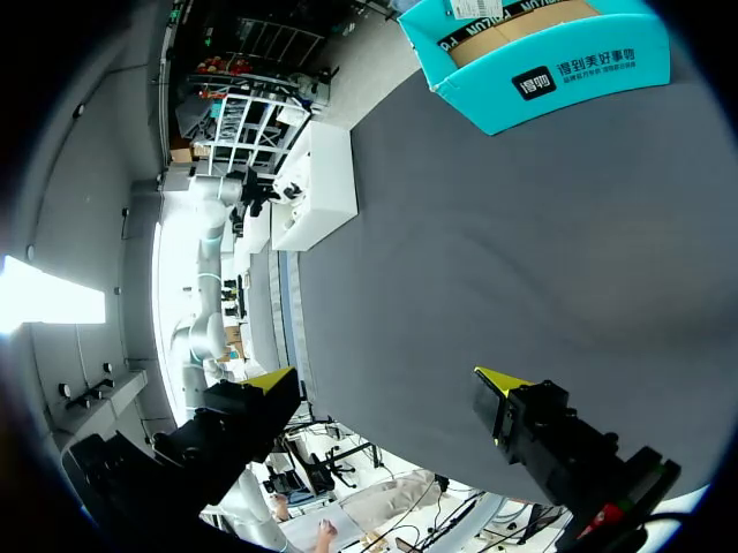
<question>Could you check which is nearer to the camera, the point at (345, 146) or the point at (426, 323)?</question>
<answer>the point at (426, 323)</answer>
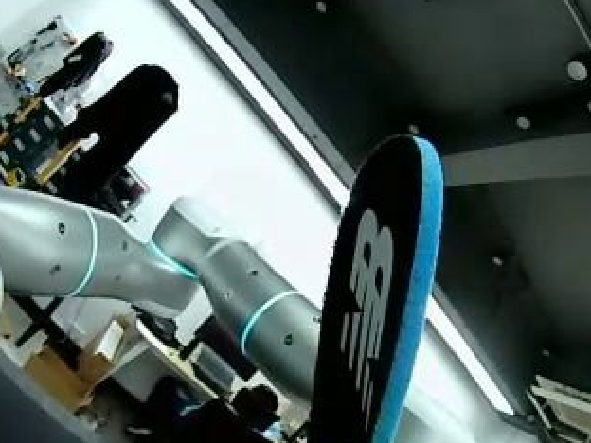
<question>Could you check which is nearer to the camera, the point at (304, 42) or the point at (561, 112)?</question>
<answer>the point at (561, 112)</answer>
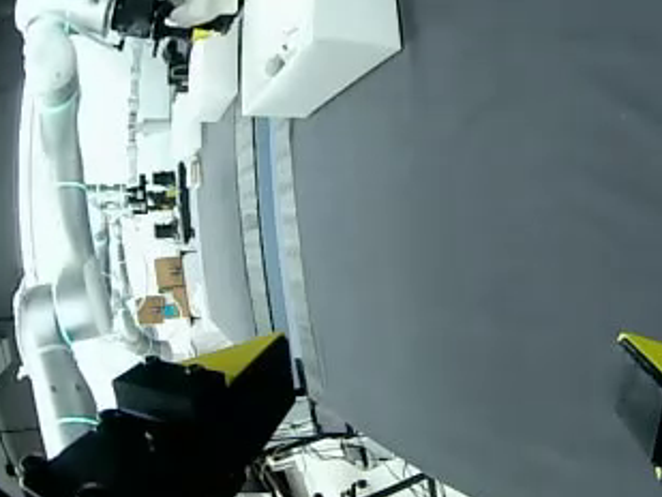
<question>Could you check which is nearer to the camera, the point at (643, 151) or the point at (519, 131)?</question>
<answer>the point at (643, 151)</answer>
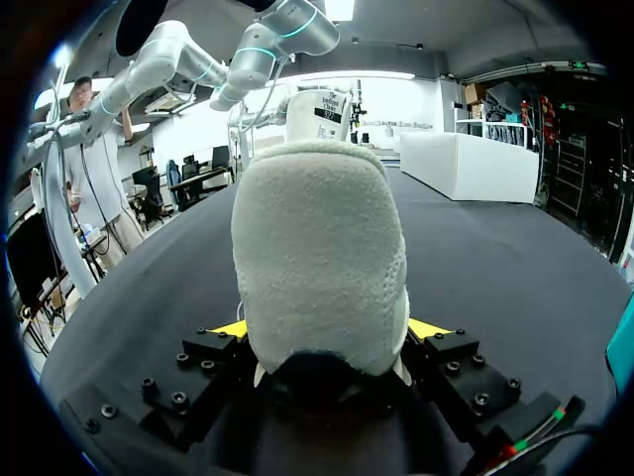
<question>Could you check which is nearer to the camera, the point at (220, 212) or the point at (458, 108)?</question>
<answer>the point at (220, 212)</answer>
